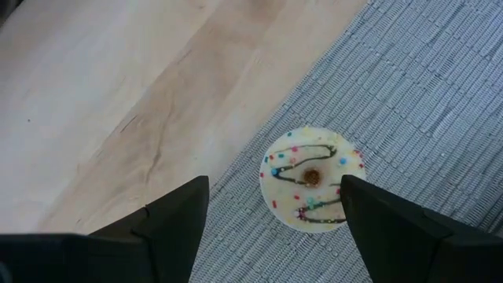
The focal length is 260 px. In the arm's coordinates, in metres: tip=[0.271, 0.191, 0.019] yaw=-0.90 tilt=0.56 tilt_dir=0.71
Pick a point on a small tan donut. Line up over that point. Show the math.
Small tan donut: pixel (313, 178)
Spot straight below the gripper: (276, 189)
Error right in the picture ≈ 0.017 m
Error up in the picture ≈ 0.005 m
Picture right, in the arm's axes = (cos(yaw), sin(yaw)) = (cos(-0.90), sin(-0.90)) = (0.622, -0.783)
Picture up, in the arm's axes = (-sin(yaw), cos(yaw)) = (0.783, 0.622)
Move = error right * picture right + error up * picture up = 0.017 * (0.622, -0.783) + 0.005 * (0.783, 0.622) = (0.014, -0.010) m
Target = tip + move = (0.271, 0.191) + (0.014, -0.010) = (0.285, 0.181) m
Length of the move = sqrt(0.014^2 + (-0.010)^2) = 0.017 m
Lined up to begin with (within 0.02 m)? 0.017 < 0.02, so yes
